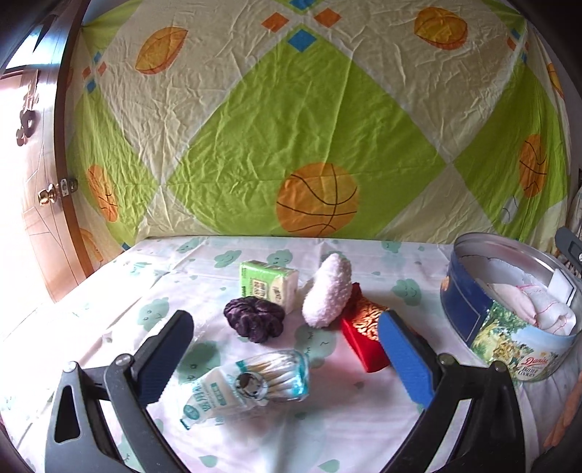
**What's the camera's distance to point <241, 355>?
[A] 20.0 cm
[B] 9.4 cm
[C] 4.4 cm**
A

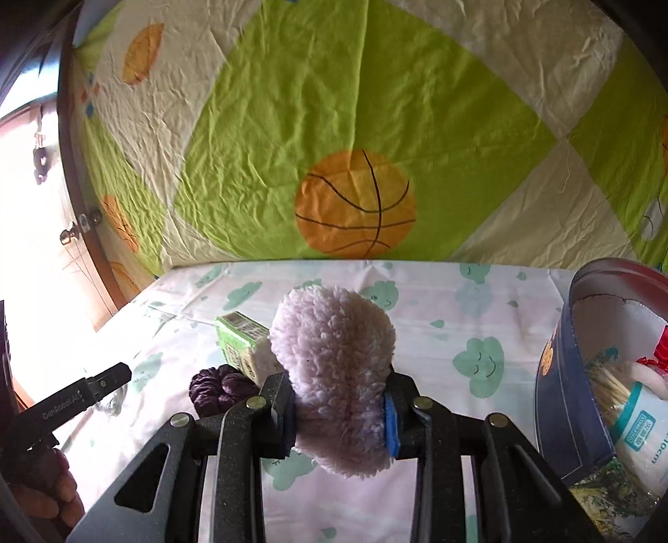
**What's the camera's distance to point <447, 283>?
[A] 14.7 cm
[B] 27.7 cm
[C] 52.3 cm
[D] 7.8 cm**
B

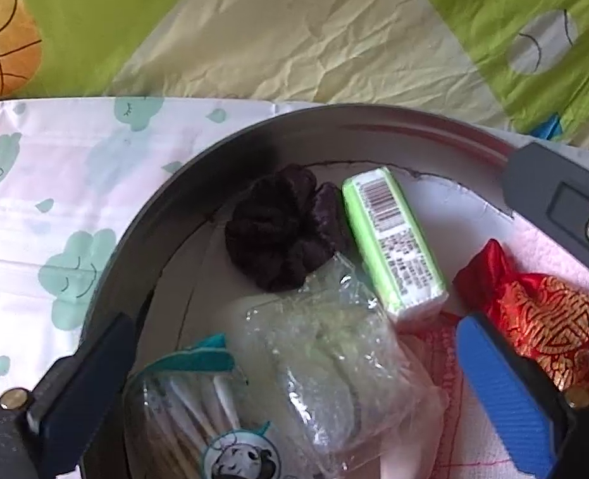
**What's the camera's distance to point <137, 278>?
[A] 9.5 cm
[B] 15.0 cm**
B

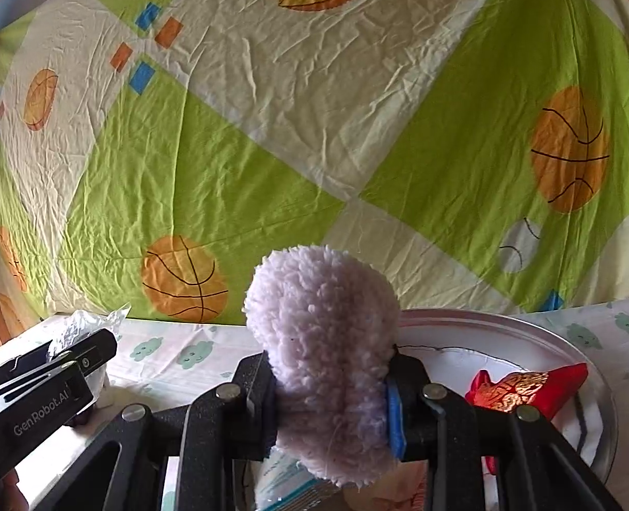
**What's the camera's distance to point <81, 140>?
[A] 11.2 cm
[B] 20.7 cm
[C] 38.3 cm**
C

